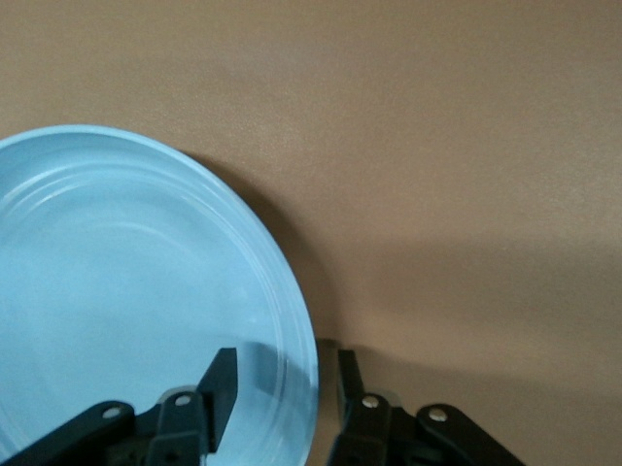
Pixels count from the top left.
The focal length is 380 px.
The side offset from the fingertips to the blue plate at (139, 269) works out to 0.066 m to the left.
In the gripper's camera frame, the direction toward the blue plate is up.
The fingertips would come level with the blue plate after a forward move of 0.008 m.
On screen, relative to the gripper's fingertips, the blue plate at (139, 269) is higher.
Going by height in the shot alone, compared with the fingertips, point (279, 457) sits lower.
